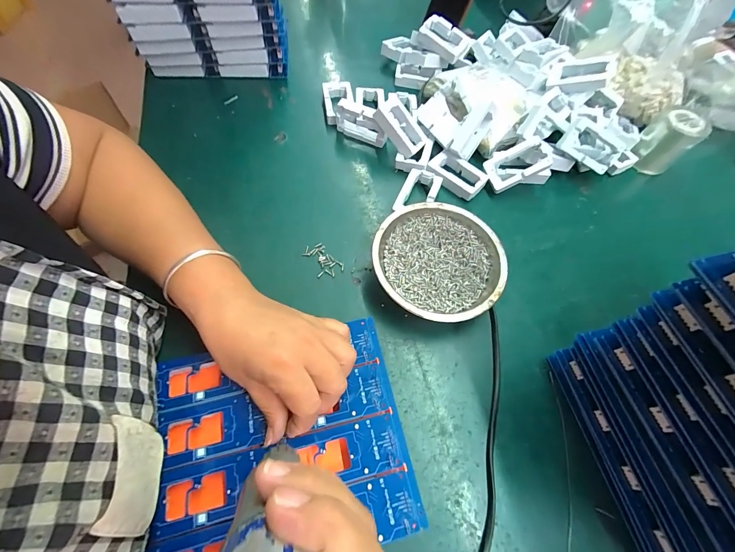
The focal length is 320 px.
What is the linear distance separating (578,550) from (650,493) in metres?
0.07

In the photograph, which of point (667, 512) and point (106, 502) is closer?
point (106, 502)

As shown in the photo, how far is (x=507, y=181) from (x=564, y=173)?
0.09 m

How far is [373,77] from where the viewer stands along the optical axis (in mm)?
513

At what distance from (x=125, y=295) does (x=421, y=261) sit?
0.24 metres

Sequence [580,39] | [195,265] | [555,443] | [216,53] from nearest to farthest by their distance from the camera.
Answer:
[195,265]
[555,443]
[216,53]
[580,39]

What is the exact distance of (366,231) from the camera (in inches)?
14.16

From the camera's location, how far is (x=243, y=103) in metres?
0.44

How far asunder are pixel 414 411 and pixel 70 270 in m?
0.26

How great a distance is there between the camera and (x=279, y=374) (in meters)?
0.21

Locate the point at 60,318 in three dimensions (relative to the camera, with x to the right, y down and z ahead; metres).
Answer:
(-0.173, 0.024, 0.182)

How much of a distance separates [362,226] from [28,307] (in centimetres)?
26.8

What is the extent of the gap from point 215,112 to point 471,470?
502 millimetres

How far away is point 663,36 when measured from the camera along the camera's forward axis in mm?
379

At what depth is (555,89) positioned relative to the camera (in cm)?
41.0

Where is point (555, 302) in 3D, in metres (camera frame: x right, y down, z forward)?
(0.195, 0.028, 0.335)

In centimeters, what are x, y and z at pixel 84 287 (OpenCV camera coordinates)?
(-17.6, 0.7, 20.1)

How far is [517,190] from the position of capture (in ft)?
1.33

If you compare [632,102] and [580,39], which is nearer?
[632,102]

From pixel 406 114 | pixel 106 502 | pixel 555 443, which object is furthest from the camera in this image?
pixel 406 114

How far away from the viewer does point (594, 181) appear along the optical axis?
0.42m

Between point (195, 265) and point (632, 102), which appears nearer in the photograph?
point (195, 265)

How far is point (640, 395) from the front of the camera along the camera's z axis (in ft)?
0.73
